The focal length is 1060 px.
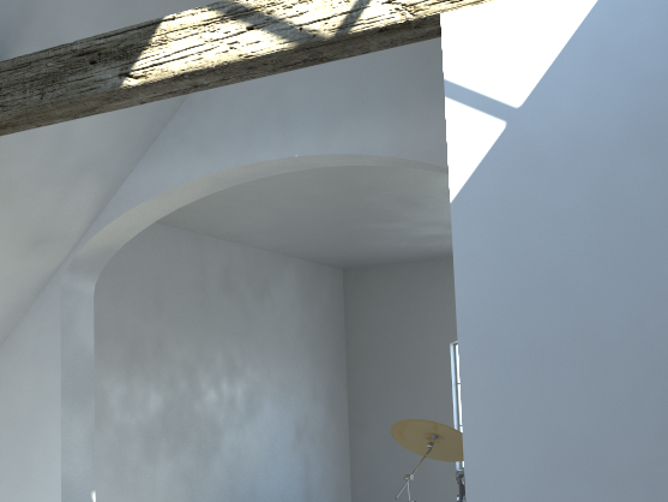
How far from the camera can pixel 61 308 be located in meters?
5.63

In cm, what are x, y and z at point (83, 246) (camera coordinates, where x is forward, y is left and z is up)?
(561, 132, 2)

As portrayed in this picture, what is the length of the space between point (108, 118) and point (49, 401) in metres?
1.56

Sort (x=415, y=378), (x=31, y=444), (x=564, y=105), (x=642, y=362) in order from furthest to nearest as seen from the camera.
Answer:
(x=415, y=378) → (x=31, y=444) → (x=564, y=105) → (x=642, y=362)

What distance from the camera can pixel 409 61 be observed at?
15.8 ft

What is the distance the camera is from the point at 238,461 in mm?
8707

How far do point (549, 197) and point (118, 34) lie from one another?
5.97ft

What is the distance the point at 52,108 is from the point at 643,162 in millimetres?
2304

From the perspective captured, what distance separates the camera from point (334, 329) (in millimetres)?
10432

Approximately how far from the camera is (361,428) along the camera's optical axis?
10.4m

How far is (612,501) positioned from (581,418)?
239 mm

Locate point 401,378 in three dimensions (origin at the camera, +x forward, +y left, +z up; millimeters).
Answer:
(10272, -651, -1239)

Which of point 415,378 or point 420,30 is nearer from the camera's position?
point 420,30

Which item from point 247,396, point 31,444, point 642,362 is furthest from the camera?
point 247,396

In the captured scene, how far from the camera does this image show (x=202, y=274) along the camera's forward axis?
8.57 metres

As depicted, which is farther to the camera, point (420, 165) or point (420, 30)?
point (420, 165)

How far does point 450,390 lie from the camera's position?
394 inches

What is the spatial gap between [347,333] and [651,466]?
7.81m

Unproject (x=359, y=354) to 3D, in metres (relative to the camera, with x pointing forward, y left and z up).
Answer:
(10.52, -0.25, -1.03)

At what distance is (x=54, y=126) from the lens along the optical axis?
4928 millimetres

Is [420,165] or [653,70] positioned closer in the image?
[653,70]

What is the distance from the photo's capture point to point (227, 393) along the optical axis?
8.68 m

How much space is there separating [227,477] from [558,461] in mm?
5897
